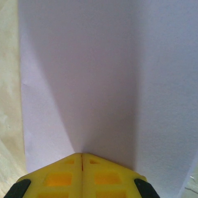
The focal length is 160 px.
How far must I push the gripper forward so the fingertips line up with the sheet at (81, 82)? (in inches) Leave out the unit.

0.3

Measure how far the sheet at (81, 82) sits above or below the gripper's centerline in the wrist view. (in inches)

1.8 up

